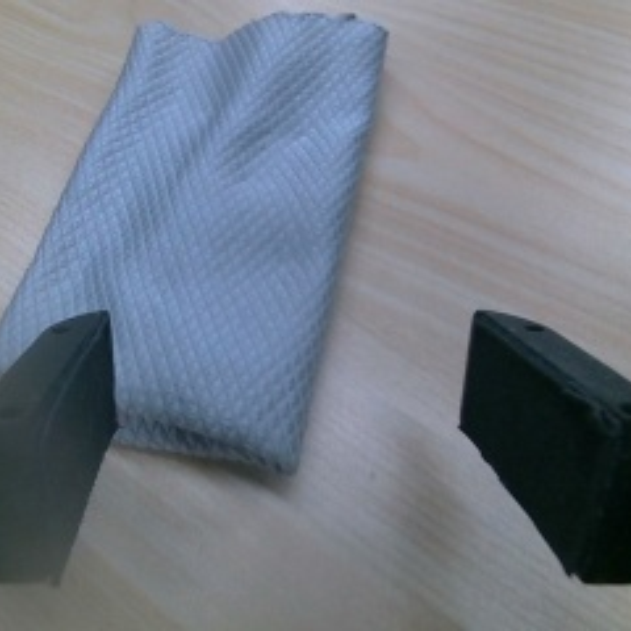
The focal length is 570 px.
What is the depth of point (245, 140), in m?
0.152
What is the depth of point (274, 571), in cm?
11.1
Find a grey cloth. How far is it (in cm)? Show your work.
Pixel: (198, 230)
Opposite edges: (64, 193), (339, 252)
Size in pixels = √((339 - 64)² + (252 - 193)²) = 281 px
Physical size ≈ 7.3 cm
Distance = focal length · physical size / size in pixels = 570 · 7.3 / 281 = 14.8 cm
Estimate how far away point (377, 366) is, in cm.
13.1
